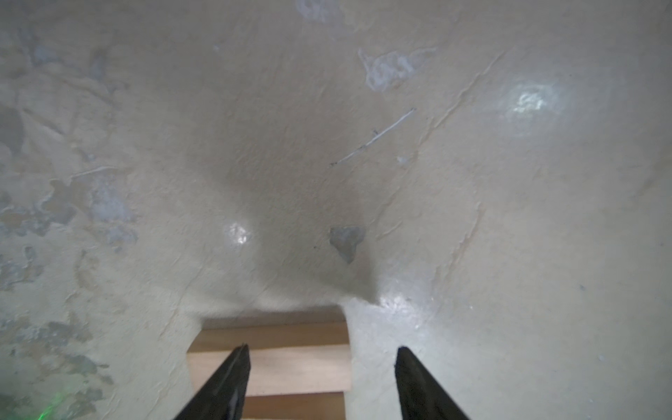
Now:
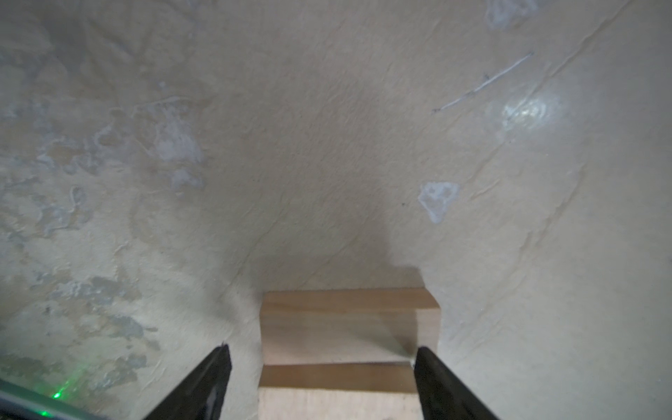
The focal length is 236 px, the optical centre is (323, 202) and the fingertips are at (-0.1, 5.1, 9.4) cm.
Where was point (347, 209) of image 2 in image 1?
[264, 254]
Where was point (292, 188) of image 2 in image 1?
[213, 238]
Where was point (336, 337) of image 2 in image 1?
[258, 372]
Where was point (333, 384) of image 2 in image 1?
[260, 414]
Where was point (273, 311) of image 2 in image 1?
[201, 350]
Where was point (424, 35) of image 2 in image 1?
[313, 101]
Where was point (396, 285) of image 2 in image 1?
[319, 319]
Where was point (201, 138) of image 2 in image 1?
[128, 199]
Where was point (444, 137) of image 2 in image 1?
[344, 186]
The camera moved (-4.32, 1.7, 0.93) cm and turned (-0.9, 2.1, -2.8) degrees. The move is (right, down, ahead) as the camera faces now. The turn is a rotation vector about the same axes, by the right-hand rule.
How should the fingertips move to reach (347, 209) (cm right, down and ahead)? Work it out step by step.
Match in image 1: (264, 254)
Lens distortion: small
With the camera's turn undone = (264, 254) rotated by (0.9, -2.1, 2.8) degrees = (253, 247)
Shift in x = 253 − 347 = -94 px
Pixels from centre = 253 − 323 = -70 px
Depth = (focal length × move right − pixels from centre × move ahead) / shift = (236 × (-4.32) − (-70) × 0.93) / (-94) = (-1019.52 − (-65.1)) / (-94) = -954.42 / (-94) = 10.2 cm
Right of the camera = (x − centre x) × depth / focal length = (347 − 323) × 10.2 / 236 = 1.0 cm
Down from the camera = (y − centre y) × depth / focal length = (209 − 202) × 10.2 / 236 = 0.3 cm
Offset = (right, down, depth) − fingertips = (1.0, 0.3, 10.2) − (-0.1, 5.1, 9.4) = (1.1, -4.8, 0.8) cm
Between the fingers? no
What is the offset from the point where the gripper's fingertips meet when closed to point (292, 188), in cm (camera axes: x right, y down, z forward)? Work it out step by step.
Match in image 1: (213, 238)
Lens distortion: small
With the camera's turn undone = (213, 238) rotated by (0.9, -2.1, 2.8) degrees = (201, 229)
Shift in x = 201 − 292 = -91 px
Pixels from centre = 201 − 323 = -122 px
Depth = (focal length × move right − pixels from centre × move ahead) / shift = (236 × (-4.32) − (-122) × 0.93) / (-91) = (-1019.52 − (-113.46)) / (-91) = -906.06 / (-91) = 10.0 cm
Right of the camera = (x − centre x) × depth / focal length = (292 − 323) × 10.0 / 236 = -1.3 cm
Down from the camera = (y − centre y) × depth / focal length = (188 − 202) × 10.0 / 236 = -0.6 cm
Offset = (right, down, depth) − fingertips = (-1.3, -0.6, 10.0) − (-0.1, 5.1, 9.4) = (-1.2, -5.7, 0.6) cm
Between the fingers? no
